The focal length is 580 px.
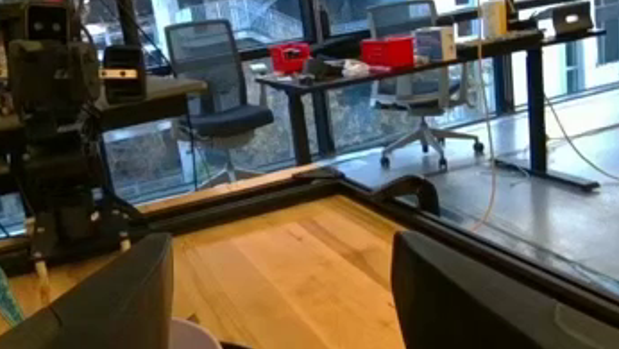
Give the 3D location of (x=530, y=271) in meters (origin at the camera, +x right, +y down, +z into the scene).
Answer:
(0.199, 0.088, 0.563)

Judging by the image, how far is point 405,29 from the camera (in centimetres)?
397.8

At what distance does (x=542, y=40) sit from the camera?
3.015 meters

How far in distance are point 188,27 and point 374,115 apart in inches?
59.86

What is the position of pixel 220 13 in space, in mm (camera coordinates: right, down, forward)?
(-599, -1081, 3845)

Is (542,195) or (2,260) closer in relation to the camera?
(2,260)

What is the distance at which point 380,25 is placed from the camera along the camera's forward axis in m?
3.930

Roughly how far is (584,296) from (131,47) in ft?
1.606

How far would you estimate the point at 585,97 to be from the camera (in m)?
5.091

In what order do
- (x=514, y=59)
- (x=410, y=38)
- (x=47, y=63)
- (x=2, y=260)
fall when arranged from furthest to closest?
(x=514, y=59) > (x=410, y=38) > (x=2, y=260) > (x=47, y=63)

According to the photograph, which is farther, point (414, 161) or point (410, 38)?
point (414, 161)

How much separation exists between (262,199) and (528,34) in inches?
100.20

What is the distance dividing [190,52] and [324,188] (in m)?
2.904

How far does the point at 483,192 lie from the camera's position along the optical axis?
3.474 meters

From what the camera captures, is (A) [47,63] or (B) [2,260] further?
(B) [2,260]

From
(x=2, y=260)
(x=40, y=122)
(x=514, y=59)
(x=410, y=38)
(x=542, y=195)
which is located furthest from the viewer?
(x=514, y=59)

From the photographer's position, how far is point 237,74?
3.686 m

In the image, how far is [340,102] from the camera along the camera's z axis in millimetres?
4210

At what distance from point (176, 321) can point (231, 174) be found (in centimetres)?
337.9

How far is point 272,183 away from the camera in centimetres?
91.7

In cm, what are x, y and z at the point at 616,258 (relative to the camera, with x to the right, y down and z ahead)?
(124.6, 34.4, 257.2)

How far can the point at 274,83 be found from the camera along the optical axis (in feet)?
9.896

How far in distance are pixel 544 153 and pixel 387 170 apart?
0.954m
